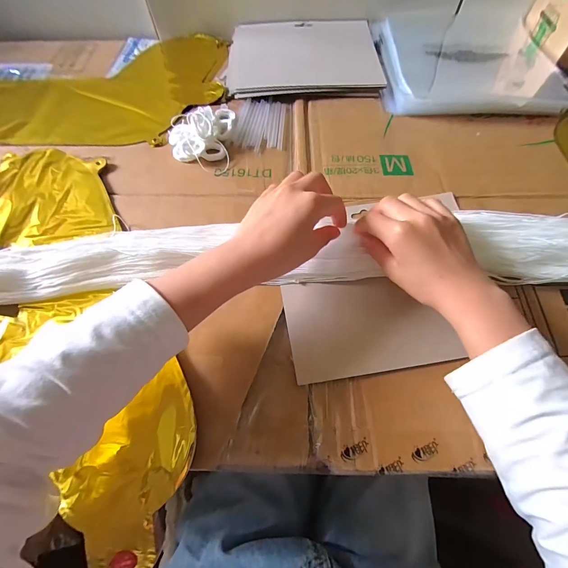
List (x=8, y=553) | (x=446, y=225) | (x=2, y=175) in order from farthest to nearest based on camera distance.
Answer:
(x=2, y=175) > (x=446, y=225) > (x=8, y=553)

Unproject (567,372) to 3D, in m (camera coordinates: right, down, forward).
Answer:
(0.170, 0.053, 0.185)

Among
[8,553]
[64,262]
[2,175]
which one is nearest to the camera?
[8,553]

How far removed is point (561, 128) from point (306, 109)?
310mm

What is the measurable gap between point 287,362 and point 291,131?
0.282 metres

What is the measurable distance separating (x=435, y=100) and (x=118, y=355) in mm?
656

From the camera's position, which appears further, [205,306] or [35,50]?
[35,50]

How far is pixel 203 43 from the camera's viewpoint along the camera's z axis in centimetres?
48.5

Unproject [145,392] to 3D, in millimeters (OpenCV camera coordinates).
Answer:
(-105, 82, 233)

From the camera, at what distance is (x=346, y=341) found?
0.261m

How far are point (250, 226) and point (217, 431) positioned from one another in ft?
0.502

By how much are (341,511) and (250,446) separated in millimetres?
220

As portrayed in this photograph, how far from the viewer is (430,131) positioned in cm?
37.2

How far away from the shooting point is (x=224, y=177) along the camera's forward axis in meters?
0.343

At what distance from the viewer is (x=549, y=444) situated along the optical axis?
17.4 cm

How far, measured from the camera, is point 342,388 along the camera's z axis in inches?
9.62

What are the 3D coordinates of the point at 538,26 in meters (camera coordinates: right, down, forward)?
(0.369, -0.373, 0.447)

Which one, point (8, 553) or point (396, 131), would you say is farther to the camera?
point (396, 131)

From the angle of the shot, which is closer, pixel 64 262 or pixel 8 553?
pixel 8 553

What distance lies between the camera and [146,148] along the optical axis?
1.216 feet

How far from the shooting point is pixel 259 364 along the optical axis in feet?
0.821

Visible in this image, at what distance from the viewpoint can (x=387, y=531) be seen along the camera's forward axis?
1.062 feet

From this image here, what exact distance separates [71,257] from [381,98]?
0.408 metres
